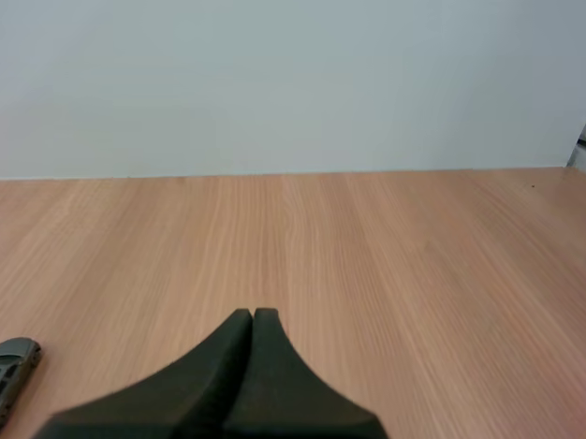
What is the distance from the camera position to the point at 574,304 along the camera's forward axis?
0.966 feet

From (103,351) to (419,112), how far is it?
0.43 m

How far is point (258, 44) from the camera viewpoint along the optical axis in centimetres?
40.5

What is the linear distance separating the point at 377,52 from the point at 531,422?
14.85 inches

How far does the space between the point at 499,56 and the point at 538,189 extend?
0.17 meters

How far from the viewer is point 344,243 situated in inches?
14.31

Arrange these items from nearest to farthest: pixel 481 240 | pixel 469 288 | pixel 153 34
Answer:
pixel 469 288
pixel 481 240
pixel 153 34

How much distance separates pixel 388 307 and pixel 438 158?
287mm

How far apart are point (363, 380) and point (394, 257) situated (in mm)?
137

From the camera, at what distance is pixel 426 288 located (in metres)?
0.31

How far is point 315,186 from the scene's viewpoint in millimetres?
462

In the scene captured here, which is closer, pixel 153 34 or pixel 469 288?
pixel 469 288

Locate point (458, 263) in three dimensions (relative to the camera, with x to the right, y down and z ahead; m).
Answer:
(0.155, 0.041, 0.337)

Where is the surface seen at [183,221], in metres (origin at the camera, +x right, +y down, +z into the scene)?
(-0.119, 0.002, 0.396)

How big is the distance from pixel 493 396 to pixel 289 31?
1.270 feet

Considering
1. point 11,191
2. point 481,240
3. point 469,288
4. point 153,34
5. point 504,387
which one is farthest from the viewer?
point 11,191

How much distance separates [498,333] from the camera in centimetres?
27.0

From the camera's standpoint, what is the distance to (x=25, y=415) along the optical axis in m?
0.22

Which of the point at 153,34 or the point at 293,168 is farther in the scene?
the point at 293,168

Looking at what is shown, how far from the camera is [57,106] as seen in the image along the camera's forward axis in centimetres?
42.9

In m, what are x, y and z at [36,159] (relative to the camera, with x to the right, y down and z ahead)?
(-0.330, -0.077, 0.464)

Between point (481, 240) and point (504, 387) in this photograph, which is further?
point (481, 240)

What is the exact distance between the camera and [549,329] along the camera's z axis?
0.27 meters
